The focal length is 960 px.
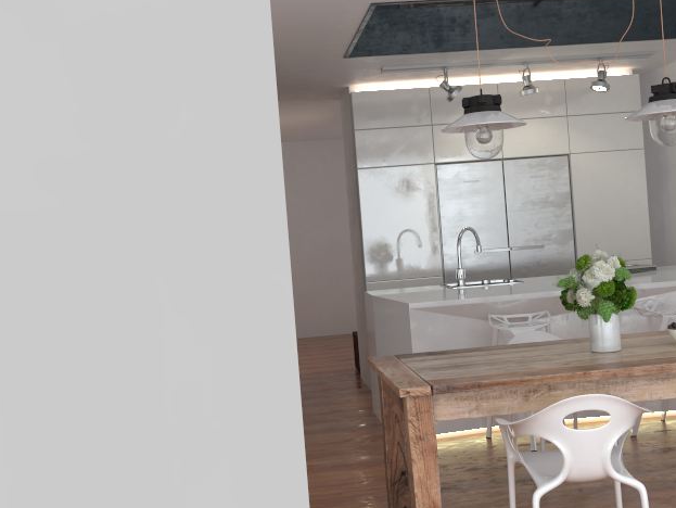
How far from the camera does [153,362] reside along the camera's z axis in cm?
172

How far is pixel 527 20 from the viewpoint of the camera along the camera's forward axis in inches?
259

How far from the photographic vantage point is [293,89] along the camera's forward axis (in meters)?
7.79

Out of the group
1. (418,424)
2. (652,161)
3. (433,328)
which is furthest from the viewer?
(652,161)

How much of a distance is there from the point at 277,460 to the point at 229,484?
9 centimetres

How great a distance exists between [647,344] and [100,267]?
3.17 meters

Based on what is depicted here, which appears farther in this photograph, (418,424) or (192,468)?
(418,424)

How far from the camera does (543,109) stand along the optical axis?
784 cm

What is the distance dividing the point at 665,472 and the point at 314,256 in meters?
7.79

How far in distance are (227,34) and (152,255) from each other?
42cm

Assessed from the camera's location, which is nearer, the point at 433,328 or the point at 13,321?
the point at 13,321

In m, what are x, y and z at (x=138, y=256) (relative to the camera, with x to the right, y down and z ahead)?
(-0.35, 0.00, 1.71)

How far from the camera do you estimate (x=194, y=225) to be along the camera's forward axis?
1718 mm

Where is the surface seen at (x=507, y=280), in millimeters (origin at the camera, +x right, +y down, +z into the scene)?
(1140, 179, 6464)

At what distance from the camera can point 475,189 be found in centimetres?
782

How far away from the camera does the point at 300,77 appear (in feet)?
23.6

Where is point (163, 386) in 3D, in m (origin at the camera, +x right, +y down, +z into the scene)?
(-0.31, 0.24, 1.72)

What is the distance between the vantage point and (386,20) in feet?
21.3

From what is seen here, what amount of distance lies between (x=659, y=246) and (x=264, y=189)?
7294 millimetres

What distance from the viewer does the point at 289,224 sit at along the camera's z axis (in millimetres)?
12283

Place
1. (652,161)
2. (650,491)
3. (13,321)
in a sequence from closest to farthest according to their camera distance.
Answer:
(13,321), (650,491), (652,161)

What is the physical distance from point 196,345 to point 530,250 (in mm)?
6421

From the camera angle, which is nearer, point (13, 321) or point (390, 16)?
point (13, 321)
